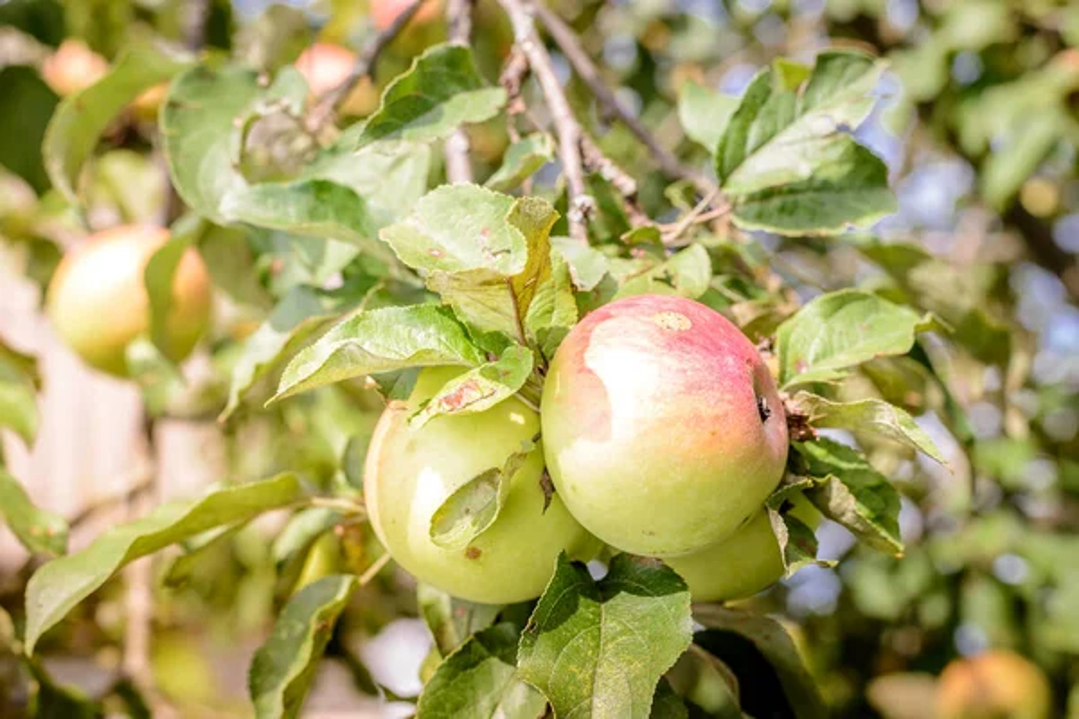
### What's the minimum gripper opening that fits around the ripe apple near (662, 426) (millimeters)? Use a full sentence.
Width-wise, the ripe apple near (662, 426) comes in at 66 mm.

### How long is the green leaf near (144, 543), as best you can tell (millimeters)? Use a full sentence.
The real-world length of the green leaf near (144, 543) comes to approximately 88 mm.

